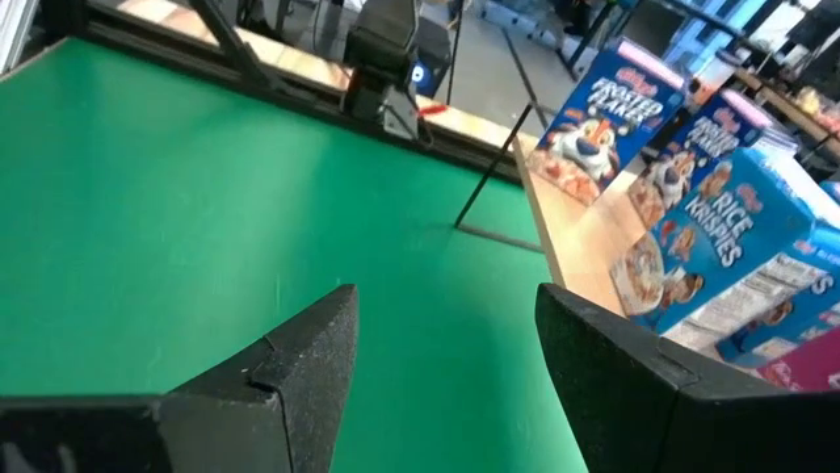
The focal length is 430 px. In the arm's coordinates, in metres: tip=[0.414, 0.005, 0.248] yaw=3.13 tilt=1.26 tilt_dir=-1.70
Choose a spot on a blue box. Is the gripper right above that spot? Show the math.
Blue box: at (730, 125)
Going straight down, the gripper lands: below the image
Error right in the image ~ 0.256 m
Error up in the image ~ 0.254 m
Image right, in the arm's axes = (cos(yaw), sin(yaw)) = (cos(3.13), sin(3.13)) = (-1.000, 0.012)
Image up, in the arm's axes = (-sin(yaw), cos(yaw)) = (-0.012, -1.000)
Move = error right * image right + error up * image up = 0.256 * (-1.000, 0.012) + 0.254 * (-0.012, -1.000) = (-0.259, -0.251) m
New position = tip + move = (0.414, 0.005) + (-0.259, -0.251) = (0.155, -0.246) m
Distance to move = sqrt((-0.259)**2 + (-0.251)**2) = 0.361 m
Lined up (within 0.02 m)? 0.361 >= 0.02, so no
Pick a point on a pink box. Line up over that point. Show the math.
Pink box: at (806, 369)
Going straight down, the gripper lands: below the image
Error right in the image ~ 0.217 m
Error up in the image ~ 0.052 m
Image right, in the arm's axes = (cos(yaw), sin(yaw)) = (cos(3.13), sin(3.13)) = (-1.000, 0.012)
Image up, in the arm's axes = (-sin(yaw), cos(yaw)) = (-0.012, -1.000)
Move = error right * image right + error up * image up = 0.217 * (-1.000, 0.012) + 0.052 * (-0.012, -1.000) = (-0.218, -0.049) m
New position = tip + move = (0.414, 0.005) + (-0.218, -0.049) = (0.196, -0.044) m
Distance to move = sqrt((-0.218)**2 + (-0.049)**2) = 0.223 m
Already lined up (within 0.02 m)? 0.223 >= 0.02, so no
